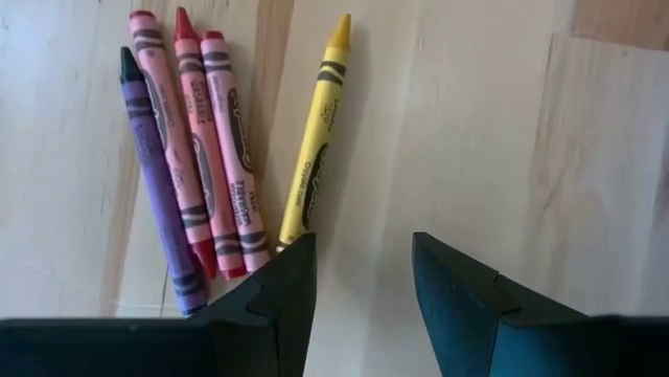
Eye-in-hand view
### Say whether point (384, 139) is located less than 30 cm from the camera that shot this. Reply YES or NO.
YES

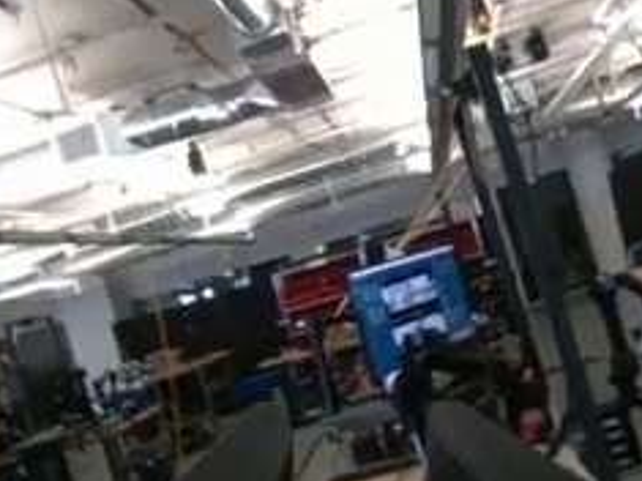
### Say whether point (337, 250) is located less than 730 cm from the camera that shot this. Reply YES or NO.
YES

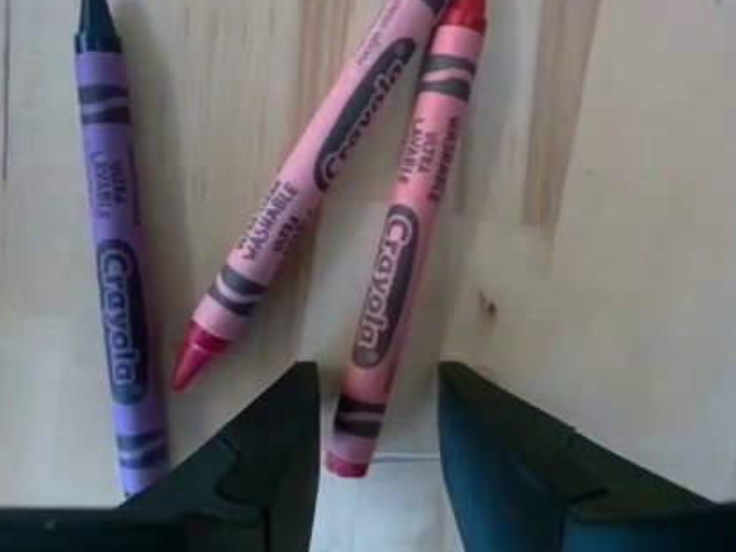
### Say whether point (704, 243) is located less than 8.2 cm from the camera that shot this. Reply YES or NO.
NO

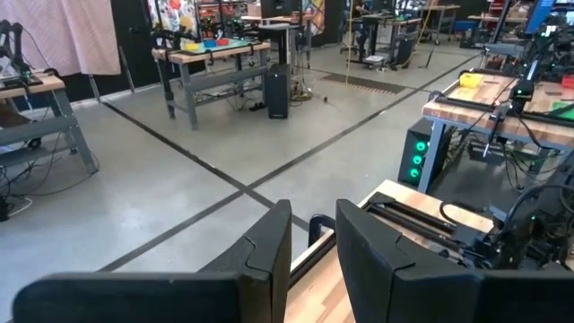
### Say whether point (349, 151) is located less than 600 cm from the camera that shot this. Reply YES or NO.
YES

